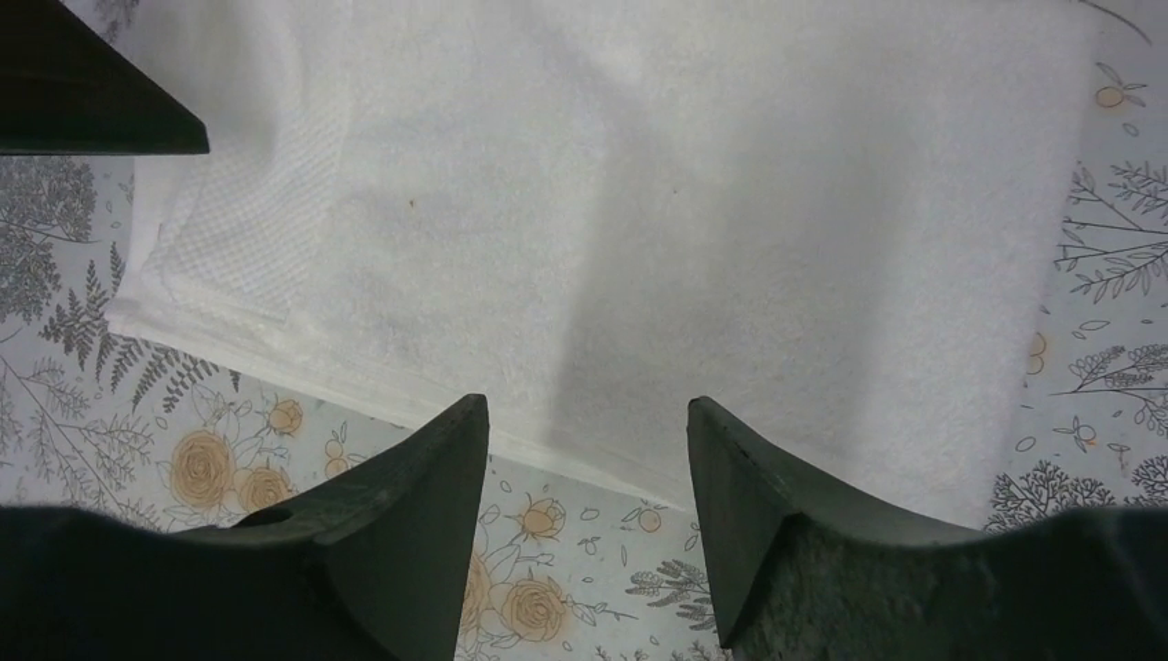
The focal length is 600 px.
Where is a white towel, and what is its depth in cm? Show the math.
Location: (598, 210)
Opposite edges: (134, 206), (1042, 264)
Size in pixels = √((1042 − 134)² + (264 − 206)²) = 910 px
Physical size ≈ 43.6 cm
Distance from the camera = focal length × physical size / size in pixels = 600 × 43.6 / 910 = 28.7 cm
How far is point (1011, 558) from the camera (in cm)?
4.0
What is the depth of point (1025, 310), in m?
0.222
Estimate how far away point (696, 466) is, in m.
0.139
